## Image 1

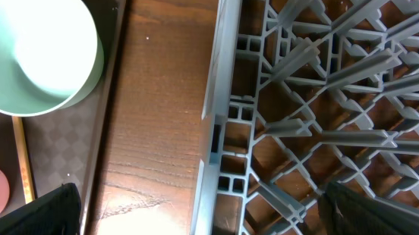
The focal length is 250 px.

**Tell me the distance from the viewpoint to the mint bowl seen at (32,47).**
About 243 mm.

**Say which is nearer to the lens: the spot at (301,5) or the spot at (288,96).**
The spot at (301,5).

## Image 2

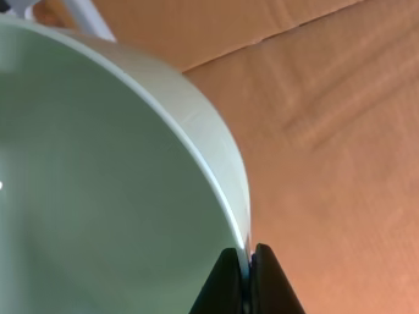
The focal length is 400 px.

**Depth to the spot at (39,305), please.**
About 152 mm.

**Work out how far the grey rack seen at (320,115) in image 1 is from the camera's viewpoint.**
About 251 mm.

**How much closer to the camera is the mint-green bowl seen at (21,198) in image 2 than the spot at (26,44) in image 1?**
87 mm.

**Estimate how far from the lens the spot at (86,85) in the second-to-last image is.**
About 211 mm.

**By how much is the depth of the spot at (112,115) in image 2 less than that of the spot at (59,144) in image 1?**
109 mm.

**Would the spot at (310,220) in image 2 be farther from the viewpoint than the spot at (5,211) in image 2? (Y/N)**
Y.

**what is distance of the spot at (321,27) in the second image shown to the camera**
About 276 mm.

